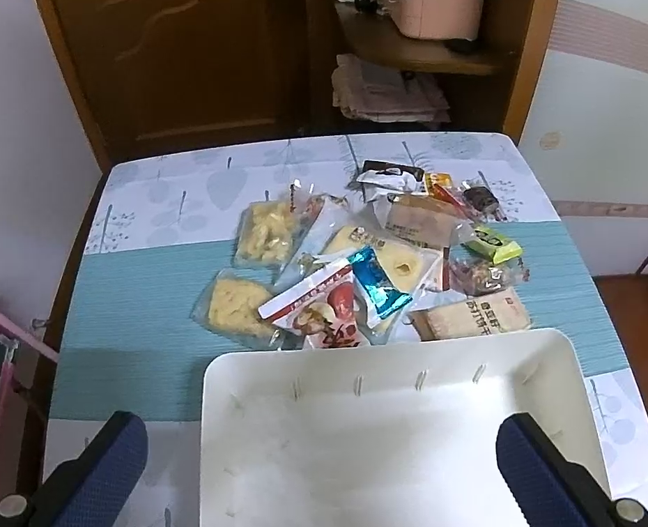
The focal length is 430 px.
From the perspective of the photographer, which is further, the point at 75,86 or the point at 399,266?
the point at 75,86

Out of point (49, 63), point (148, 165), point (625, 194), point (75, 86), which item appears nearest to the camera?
point (148, 165)

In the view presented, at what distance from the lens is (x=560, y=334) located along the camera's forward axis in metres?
0.337

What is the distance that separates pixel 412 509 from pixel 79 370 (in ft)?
1.233

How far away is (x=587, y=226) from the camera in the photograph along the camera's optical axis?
107.9cm

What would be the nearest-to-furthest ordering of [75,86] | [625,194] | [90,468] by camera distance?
[90,468]
[625,194]
[75,86]

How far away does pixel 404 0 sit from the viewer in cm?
75.6

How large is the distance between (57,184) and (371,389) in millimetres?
1307

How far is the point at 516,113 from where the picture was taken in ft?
2.524

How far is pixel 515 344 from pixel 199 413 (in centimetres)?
30.4

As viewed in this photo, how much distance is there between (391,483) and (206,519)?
16.8 centimetres

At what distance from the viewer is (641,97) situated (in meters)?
0.728

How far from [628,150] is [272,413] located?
103.2 cm

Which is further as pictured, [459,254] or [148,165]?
[148,165]

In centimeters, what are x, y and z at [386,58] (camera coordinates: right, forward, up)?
(12.2, 76.7, 40.3)

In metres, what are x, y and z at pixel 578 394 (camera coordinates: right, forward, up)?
(0.218, 0.307, -0.108)

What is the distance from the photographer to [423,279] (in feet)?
1.495

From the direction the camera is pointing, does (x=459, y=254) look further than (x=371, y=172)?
No

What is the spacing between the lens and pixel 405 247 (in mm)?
465

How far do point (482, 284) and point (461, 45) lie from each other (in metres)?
0.606

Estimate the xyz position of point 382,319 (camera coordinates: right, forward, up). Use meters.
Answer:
(0.059, 0.425, -0.056)

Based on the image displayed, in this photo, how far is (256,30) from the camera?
1.214 metres

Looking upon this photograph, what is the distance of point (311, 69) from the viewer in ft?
4.309
